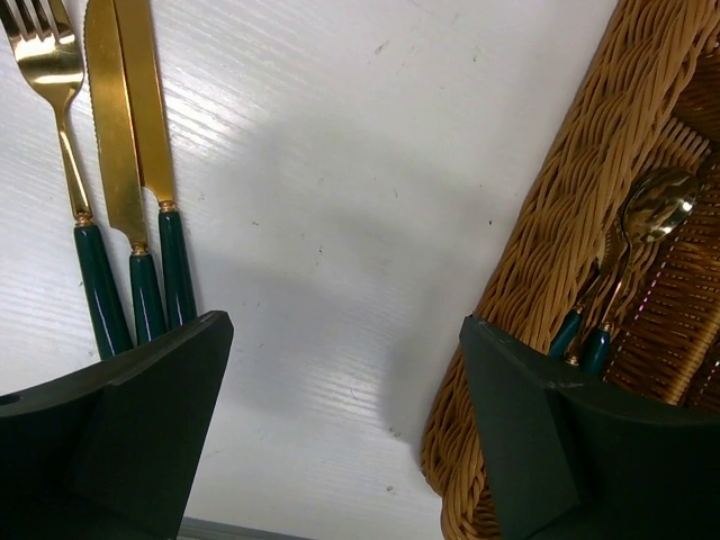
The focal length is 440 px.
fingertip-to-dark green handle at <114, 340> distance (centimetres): 12.0
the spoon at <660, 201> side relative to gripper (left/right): right
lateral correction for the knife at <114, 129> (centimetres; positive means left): +10.1
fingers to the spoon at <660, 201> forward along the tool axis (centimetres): 10.7
